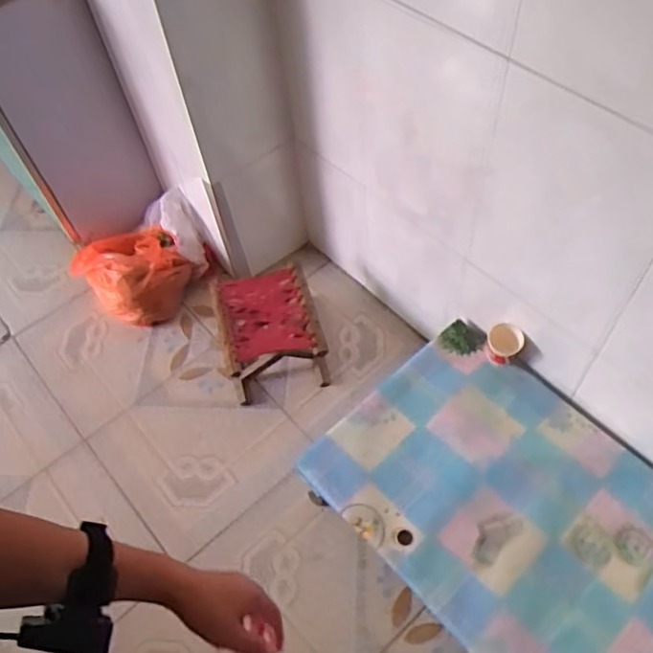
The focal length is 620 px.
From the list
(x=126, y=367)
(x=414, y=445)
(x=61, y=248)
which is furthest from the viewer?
(x=61, y=248)

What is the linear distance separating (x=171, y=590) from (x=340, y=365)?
1.044 metres

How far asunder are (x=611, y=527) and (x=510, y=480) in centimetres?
18.6

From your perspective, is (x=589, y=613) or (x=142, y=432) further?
(x=142, y=432)

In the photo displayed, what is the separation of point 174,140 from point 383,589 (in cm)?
109.3

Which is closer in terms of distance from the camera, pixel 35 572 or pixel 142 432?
pixel 35 572

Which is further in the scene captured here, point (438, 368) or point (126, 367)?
point (126, 367)

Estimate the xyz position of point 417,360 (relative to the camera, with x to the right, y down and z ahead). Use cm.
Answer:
(19.0, 7.1, 129.6)

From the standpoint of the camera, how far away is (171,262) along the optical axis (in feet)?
5.202

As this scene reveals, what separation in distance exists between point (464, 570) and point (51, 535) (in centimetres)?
77.8

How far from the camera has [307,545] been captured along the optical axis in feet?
4.306

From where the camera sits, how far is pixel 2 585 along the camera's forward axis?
1.510 ft

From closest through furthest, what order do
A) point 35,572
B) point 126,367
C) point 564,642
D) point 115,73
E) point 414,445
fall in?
point 35,572 < point 564,642 < point 414,445 < point 115,73 < point 126,367

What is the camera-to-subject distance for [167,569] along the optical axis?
1.710 feet

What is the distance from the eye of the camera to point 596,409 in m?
1.177

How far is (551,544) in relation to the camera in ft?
3.509

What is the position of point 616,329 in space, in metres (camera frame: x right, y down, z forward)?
(0.488, 0.006, 1.049)

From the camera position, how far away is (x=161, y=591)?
517 millimetres

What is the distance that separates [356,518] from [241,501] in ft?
1.116

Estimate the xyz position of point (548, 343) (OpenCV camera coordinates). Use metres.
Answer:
(0.432, 0.033, 1.214)

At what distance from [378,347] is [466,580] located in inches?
25.20

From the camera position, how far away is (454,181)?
4.265 ft

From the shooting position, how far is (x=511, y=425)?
1171mm
